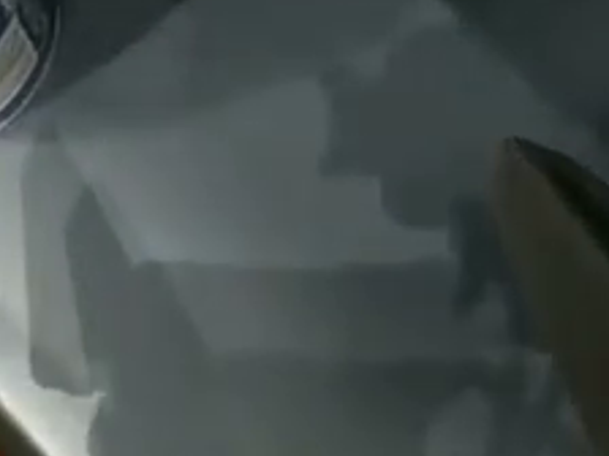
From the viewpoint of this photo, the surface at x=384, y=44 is 0.222 m away.
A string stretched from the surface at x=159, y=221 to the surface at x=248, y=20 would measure 0.054 m.
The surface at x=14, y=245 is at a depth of 0.202 m.
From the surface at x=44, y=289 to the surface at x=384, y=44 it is 0.100 m.
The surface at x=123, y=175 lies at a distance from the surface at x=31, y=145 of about 0.023 m.
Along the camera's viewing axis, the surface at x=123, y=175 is 0.208 m out.
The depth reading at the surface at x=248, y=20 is 0.217 m.
